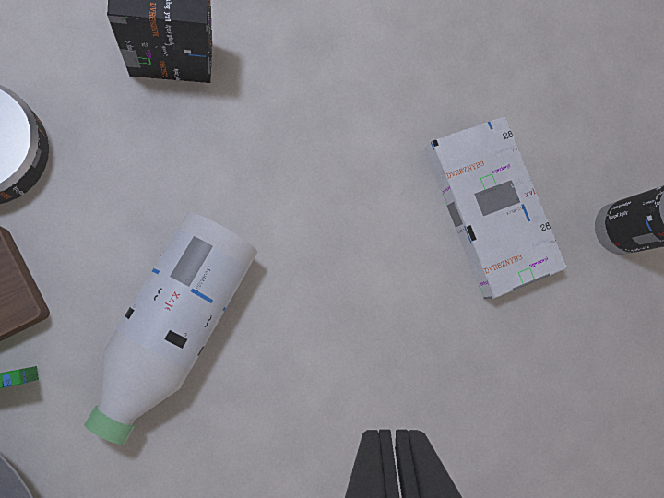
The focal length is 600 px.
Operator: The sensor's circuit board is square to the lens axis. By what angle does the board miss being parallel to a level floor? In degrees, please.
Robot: 13°
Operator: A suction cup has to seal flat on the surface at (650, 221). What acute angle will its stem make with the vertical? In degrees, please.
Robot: 90°
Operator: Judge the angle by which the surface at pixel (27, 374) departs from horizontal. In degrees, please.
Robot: 90°
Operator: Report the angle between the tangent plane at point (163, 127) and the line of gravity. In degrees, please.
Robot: 90°
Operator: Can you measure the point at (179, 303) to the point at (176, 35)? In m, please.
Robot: 0.180 metres
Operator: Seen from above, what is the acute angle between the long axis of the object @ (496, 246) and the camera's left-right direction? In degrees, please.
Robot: 69°
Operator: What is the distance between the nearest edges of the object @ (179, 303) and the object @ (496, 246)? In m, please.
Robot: 0.165 metres
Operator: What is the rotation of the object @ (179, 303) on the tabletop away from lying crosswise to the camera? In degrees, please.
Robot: 62°
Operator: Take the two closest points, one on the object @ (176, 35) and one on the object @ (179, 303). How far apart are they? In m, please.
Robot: 0.112 metres
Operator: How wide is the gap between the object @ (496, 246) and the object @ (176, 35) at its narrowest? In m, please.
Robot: 0.183 metres
